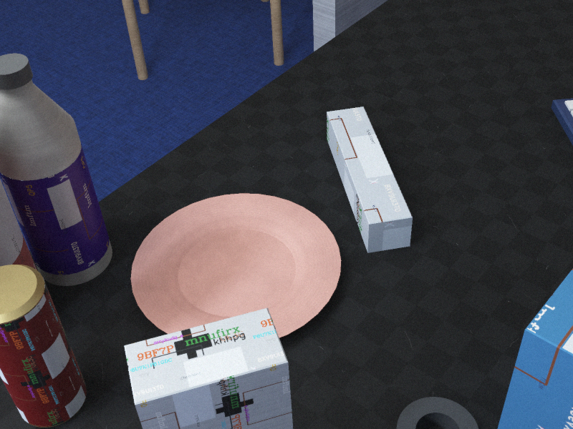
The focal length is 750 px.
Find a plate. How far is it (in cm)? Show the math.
Position in the image: (236, 264)
Opposite edges: (133, 261), (340, 267)
Apparent span = sqrt((340 - 133)^2 + (267 - 261)^2) = 207 px
Actual span ≈ 18.9 cm
Distance = focal length * actual span / apparent span = 750 * 18.9 / 207 = 68.5 cm
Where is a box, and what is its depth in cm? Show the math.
Position in the image: (368, 181)
Opposite edges: (344, 187), (391, 170)
Apparent span = sqrt((391 - 344)^2 + (187 - 170)^2) = 50 px
Actual span ≈ 5.0 cm
Distance = focal length * actual span / apparent span = 750 * 5.0 / 50 = 75.0 cm
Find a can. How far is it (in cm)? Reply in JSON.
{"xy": [36, 351], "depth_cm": 51.6}
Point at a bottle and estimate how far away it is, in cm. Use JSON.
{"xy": [49, 180], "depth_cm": 60.2}
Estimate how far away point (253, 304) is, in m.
0.653
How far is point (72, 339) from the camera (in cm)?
63.9
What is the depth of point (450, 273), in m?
0.674
